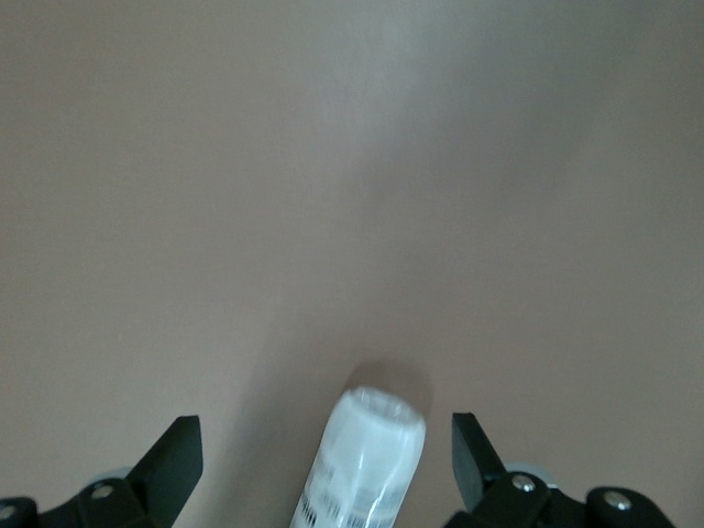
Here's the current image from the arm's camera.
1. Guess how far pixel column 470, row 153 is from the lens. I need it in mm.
354 mm.
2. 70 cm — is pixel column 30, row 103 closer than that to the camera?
Yes.
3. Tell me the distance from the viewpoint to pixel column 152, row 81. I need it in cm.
34.5 cm.
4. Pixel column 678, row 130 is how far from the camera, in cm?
35.6 cm.
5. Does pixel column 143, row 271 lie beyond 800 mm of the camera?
No.
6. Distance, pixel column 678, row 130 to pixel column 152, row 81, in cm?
44.0 cm.
